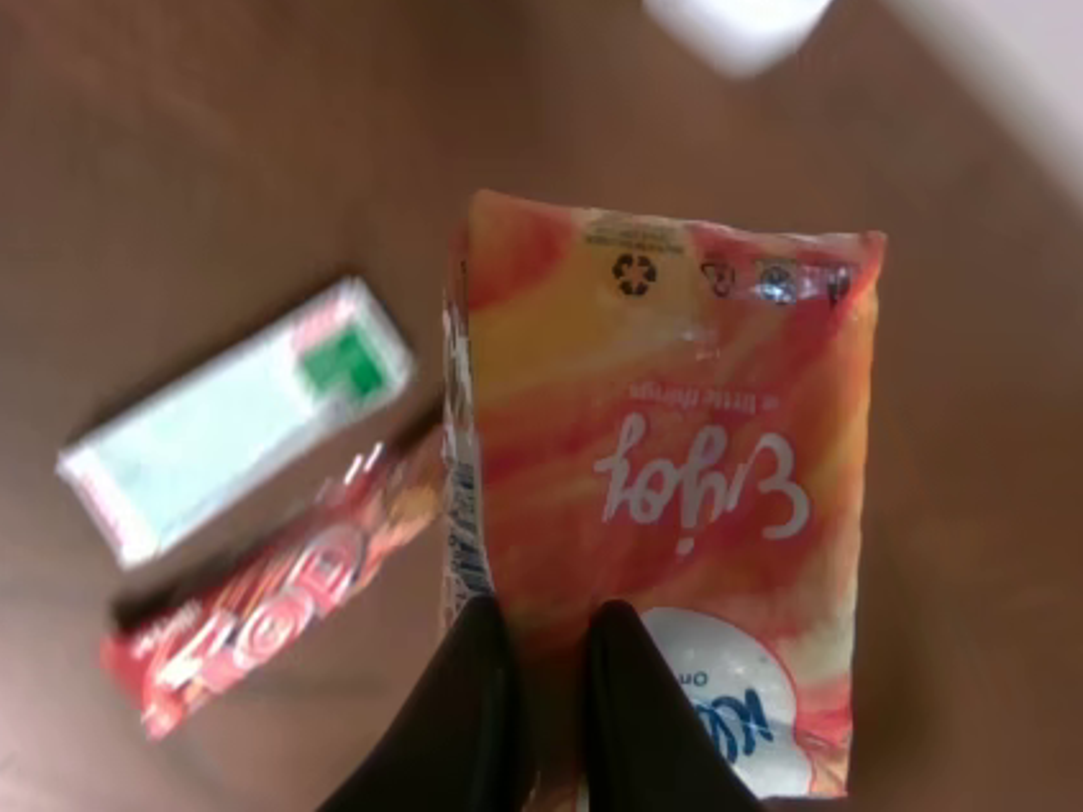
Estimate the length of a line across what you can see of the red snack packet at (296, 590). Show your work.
True size ≈ 4.2 cm
Opposite edges: (264, 544), (317, 619)
Size in the image = √((317 − 264)² + (619 − 544)²) = 92 px
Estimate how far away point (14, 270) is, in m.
0.324
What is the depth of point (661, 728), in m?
0.064
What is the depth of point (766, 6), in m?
0.438
